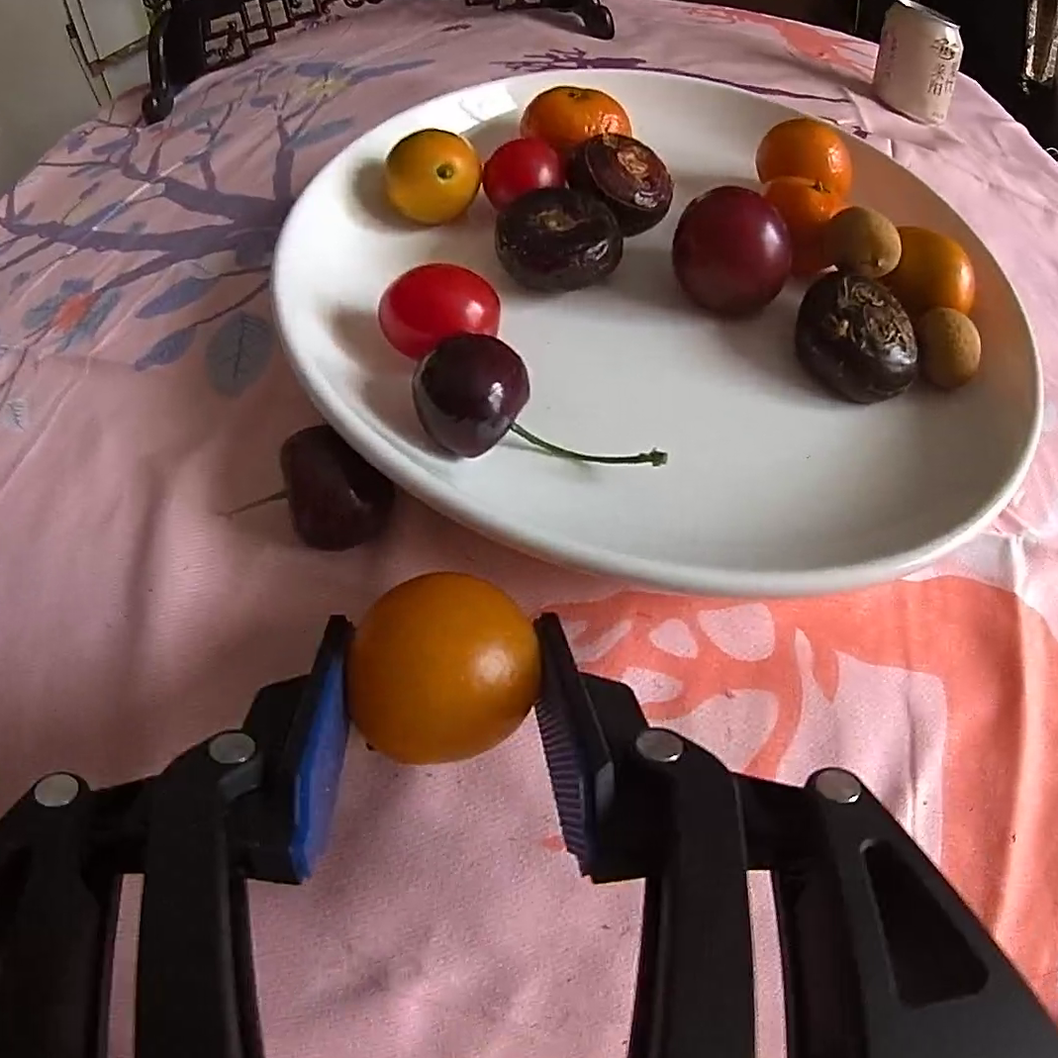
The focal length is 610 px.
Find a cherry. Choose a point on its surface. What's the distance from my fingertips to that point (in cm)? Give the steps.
Where the fingertips would meet: pixel (452, 647), depth ≈ 12.9 cm
Cherry: pixel (334, 502), depth ≈ 14.1 cm
Ahead = object depth - fingertip depth = 14.1 - 12.9 = 1.2 cm
Right of the fingertips ≈ -2.8 cm
Down from the fingertips ≈ -3.1 cm
Distance = √(ahead² + right² + down²) = √(1.2² + (-2.8)² + (-3.1)²) = 4.3 cm
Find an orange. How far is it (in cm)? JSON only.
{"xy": [444, 667], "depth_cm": 10.0}
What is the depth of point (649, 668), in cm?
12.6
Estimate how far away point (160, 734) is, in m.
0.127
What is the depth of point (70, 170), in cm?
37.2
